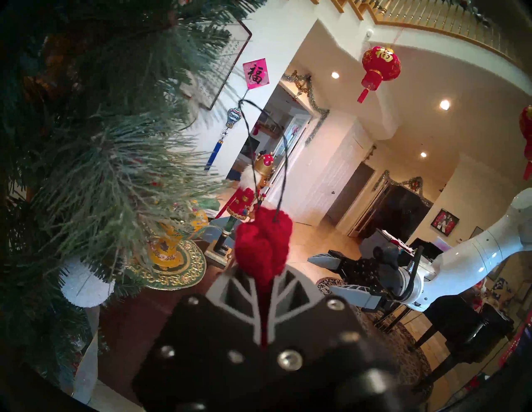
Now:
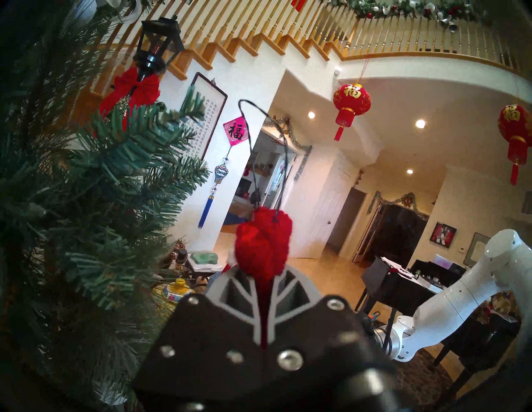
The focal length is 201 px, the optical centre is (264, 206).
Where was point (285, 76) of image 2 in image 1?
[315, 26]
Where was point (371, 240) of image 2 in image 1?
[369, 218]
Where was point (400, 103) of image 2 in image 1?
[428, 79]
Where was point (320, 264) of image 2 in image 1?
[316, 233]
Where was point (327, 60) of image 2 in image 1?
[360, 19]
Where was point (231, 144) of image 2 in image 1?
[248, 87]
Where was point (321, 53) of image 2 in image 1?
[356, 11]
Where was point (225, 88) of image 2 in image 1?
[250, 25]
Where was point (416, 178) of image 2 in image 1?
[427, 162]
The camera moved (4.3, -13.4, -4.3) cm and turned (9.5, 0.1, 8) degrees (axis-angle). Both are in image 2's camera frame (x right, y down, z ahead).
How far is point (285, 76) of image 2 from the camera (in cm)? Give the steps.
Same point in image 1: (315, 26)
Lens distortion: too large to triangulate
Estimated depth ≈ 208.6 cm
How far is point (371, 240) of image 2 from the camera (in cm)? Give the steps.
Same point in image 1: (369, 218)
Lens distortion: small
Corrected for the turn = (369, 218) rotated by (-9.5, -0.1, -8) degrees = (373, 237)
Shift in y = 237 − 240 = -3 px, too small to triangulate
Estimated depth ≈ 504.2 cm
